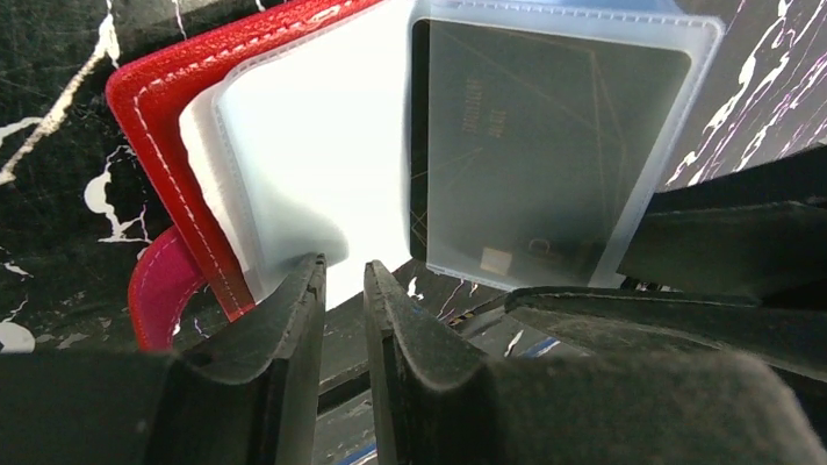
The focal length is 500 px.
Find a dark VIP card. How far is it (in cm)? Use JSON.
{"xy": [541, 106], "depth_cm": 11.2}
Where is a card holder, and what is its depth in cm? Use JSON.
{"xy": [295, 133], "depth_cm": 11.4}
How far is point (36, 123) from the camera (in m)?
0.088
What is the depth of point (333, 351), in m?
0.195
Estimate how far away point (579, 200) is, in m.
0.124
